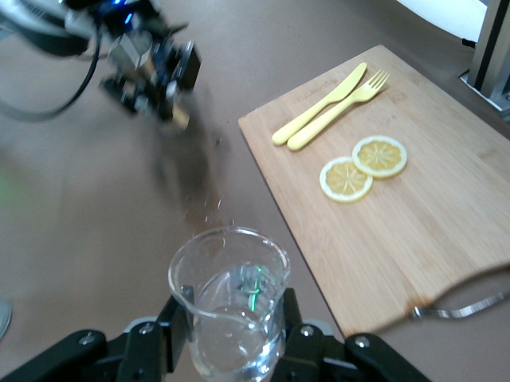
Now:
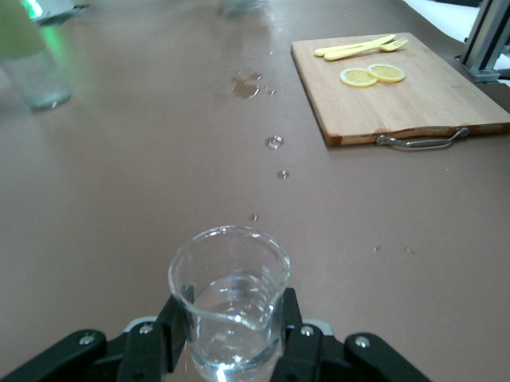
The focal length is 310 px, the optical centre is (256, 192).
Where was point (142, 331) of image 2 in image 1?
on the gripper
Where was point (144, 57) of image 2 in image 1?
[77, 202]
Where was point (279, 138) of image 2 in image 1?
hidden
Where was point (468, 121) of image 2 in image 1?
out of view
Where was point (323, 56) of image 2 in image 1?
[286, 143]
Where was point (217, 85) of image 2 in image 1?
[172, 237]
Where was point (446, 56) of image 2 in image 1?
[444, 76]
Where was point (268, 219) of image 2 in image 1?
out of view
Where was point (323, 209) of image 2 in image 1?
out of view
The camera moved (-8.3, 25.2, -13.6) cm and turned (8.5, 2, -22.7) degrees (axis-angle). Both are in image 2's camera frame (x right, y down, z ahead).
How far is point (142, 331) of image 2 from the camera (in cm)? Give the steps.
Match in image 1: it moves with the camera, so can't triangulate
Depth ≈ 11.4 cm
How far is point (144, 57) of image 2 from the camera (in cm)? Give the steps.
Match in image 1: (77, 202)
Lens distortion: small
Without the rotation = (77, 202) rotated by (-8.5, -2, 22.7) degrees = (64, 174)
Disparity in y = 174 - 57 = 117 px
Pixels from centre = 174 - 192 = -18 px
Depth = (focal length · move down - pixels from centre · move ahead) / disparity = (310 · 25.2 - (-18) · (-13.6)) / 117 = (7812 - 244.8) / 117 = 7567.2 / 117 = 64.7 cm
